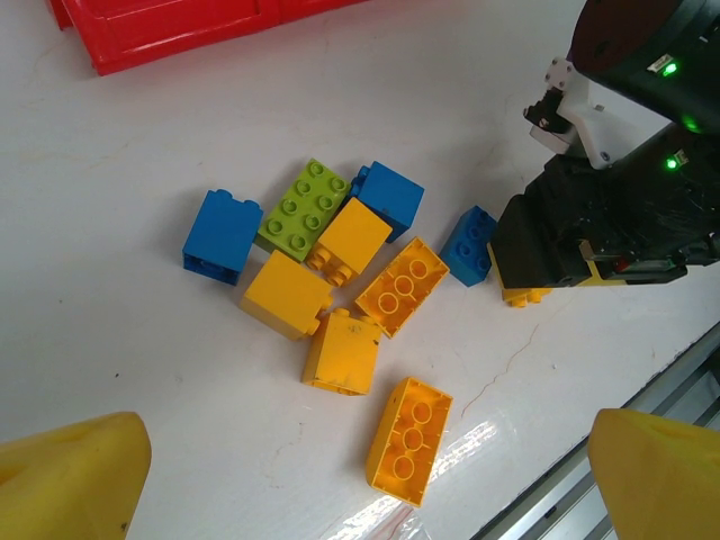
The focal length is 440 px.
I'm trying to figure out if the point at (645, 501) or the point at (560, 459) is closer to the camera. Which? point at (645, 501)
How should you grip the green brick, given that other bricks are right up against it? Carefully, without knocking its neighbours
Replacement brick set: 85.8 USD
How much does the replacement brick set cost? 85.8 USD
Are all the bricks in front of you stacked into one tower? No, they're spread out
Estimate the camera's range to the long yellow brick at (411, 439). I need it in m. 0.252
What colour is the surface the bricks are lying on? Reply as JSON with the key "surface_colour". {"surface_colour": "white"}
